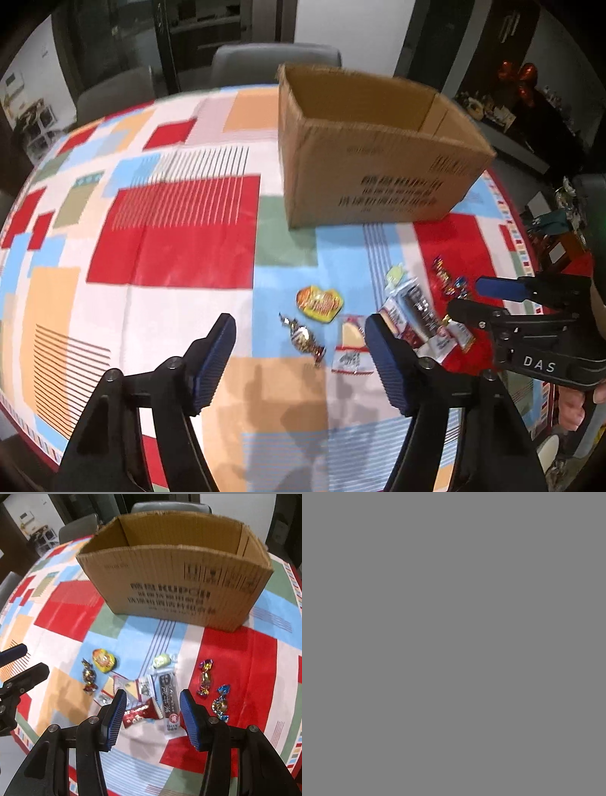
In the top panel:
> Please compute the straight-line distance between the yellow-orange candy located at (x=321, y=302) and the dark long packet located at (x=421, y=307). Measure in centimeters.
It comes to 11.7 centimeters.
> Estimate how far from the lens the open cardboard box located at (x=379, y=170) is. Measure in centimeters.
19.8 centimeters.
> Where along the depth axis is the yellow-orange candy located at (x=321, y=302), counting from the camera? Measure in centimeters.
22.9 centimeters.
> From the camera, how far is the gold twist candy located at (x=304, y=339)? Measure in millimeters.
Close to 216 millimeters.
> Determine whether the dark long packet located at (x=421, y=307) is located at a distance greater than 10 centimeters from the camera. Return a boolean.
True
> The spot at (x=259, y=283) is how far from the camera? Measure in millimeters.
The spot at (x=259, y=283) sits about 249 millimeters away.
